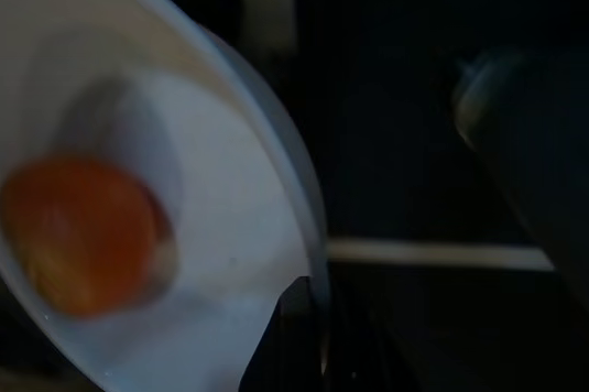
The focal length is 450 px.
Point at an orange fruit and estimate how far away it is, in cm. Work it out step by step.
Position in the image: (78, 233)
Edge pixels: (21, 265), (151, 195)
Span in pixels = √((151 - 21)² + (265 - 195)²) = 148 px
Actual span ≈ 4.7 cm
Distance from the camera = focal length × actual span / span in pixels = 450 × 4.7 / 148 = 14.3 cm
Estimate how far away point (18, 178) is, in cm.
14.0
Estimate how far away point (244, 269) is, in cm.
14.4
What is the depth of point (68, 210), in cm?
14.0
